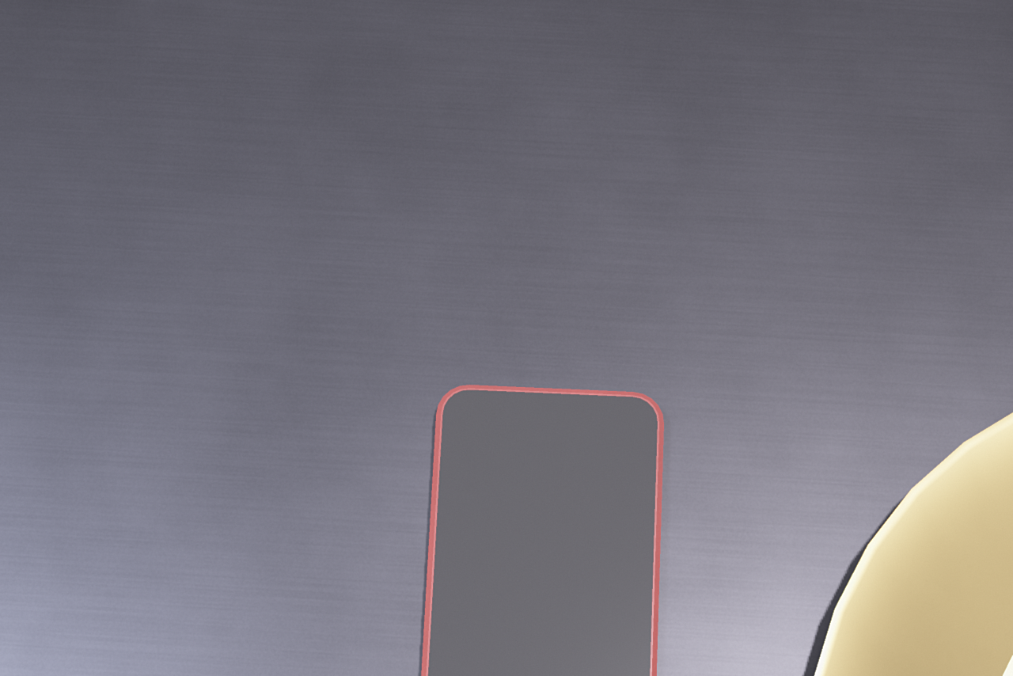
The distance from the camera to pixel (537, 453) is 29.8 inches.
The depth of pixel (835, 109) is 31.4 inches.
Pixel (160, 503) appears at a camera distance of 30.0 inches.
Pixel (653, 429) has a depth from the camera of 29.9 inches.
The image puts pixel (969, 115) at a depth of 31.4 inches.
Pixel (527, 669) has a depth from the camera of 29.0 inches.
